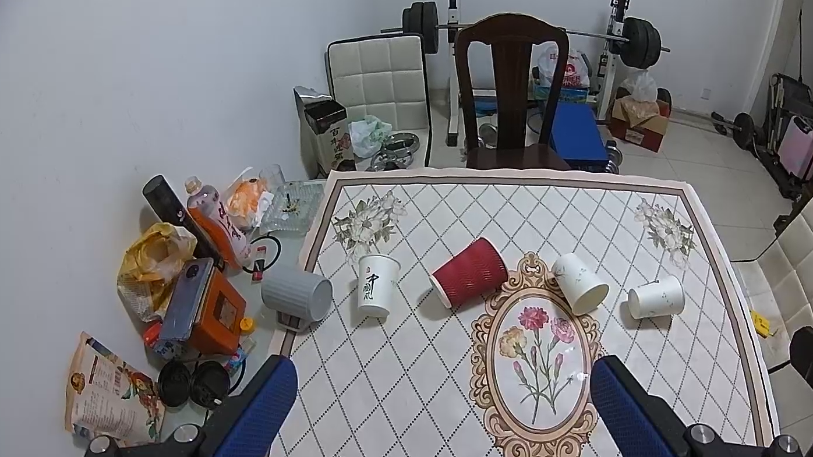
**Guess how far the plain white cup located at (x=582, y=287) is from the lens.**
The depth is 52.1 centimetres.

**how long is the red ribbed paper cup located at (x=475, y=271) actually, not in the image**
Approximately 11.2 centimetres.

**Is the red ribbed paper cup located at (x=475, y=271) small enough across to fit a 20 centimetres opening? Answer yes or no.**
yes

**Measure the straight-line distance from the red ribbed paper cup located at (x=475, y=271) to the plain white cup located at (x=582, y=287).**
Straight line: 17.0 centimetres.

